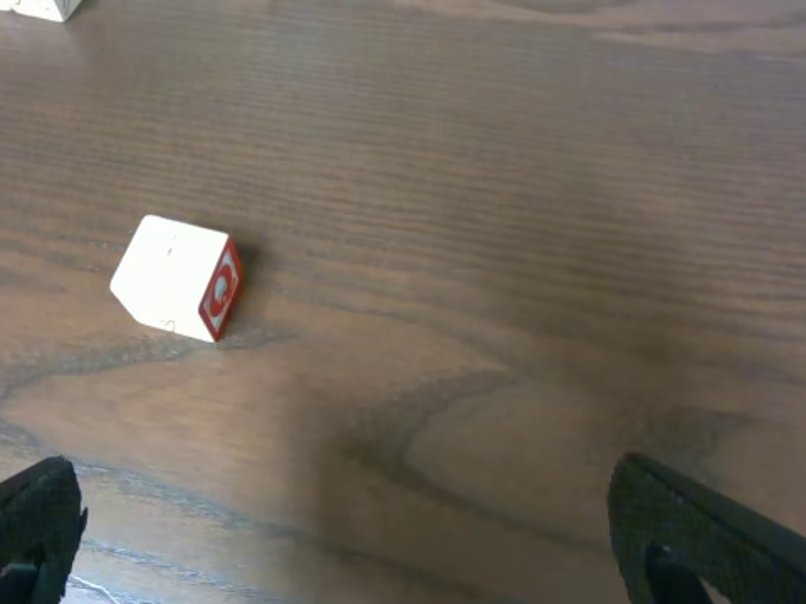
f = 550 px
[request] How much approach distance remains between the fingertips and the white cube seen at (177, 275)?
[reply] 3.4 in
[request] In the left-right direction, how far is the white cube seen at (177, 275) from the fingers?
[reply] 2.0 in to the left
